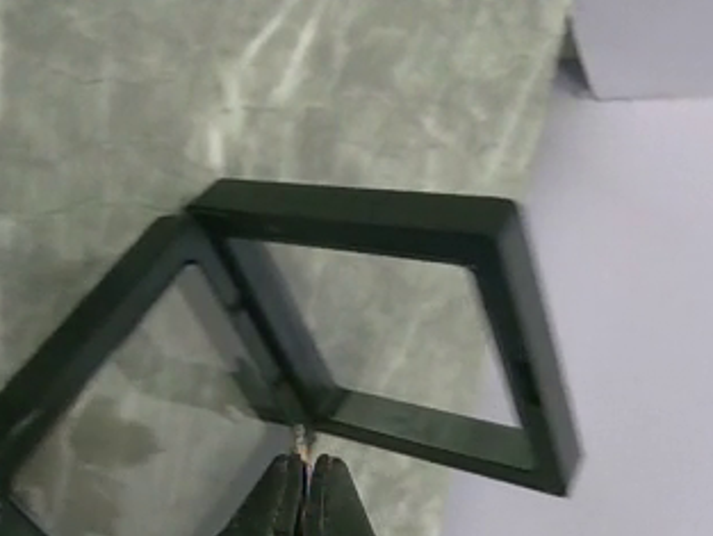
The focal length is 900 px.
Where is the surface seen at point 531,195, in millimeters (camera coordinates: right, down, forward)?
(71, -29, 373)

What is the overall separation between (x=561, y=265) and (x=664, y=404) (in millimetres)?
69

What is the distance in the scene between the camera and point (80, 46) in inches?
6.37

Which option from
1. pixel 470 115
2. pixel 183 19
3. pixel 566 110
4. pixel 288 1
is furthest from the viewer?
pixel 566 110

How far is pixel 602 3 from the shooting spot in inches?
13.14

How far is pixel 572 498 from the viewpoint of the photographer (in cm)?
32.0

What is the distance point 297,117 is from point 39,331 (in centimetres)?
8.3

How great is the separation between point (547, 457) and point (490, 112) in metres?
0.149

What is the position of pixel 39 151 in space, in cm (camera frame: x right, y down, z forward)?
(-5.4, -2.0, 15.6)

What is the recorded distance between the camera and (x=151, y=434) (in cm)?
18.0

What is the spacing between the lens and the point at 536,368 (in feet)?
0.516

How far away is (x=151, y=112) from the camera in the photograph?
0.176m

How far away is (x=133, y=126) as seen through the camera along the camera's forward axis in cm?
17.2

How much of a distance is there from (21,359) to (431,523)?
0.171 metres

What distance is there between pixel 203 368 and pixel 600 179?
0.721ft

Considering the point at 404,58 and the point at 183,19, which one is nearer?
the point at 183,19

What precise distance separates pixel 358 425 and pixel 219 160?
67 millimetres

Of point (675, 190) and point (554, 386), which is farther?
point (675, 190)

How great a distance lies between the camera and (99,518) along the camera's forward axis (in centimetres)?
17.0

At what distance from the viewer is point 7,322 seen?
15.3 cm

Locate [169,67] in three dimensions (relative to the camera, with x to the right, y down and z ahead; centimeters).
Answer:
(-3.7, -3.9, 17.9)

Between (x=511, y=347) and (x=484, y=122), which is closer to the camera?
(x=511, y=347)

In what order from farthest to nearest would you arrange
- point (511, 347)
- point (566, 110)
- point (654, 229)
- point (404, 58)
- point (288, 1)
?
point (566, 110)
point (654, 229)
point (404, 58)
point (288, 1)
point (511, 347)
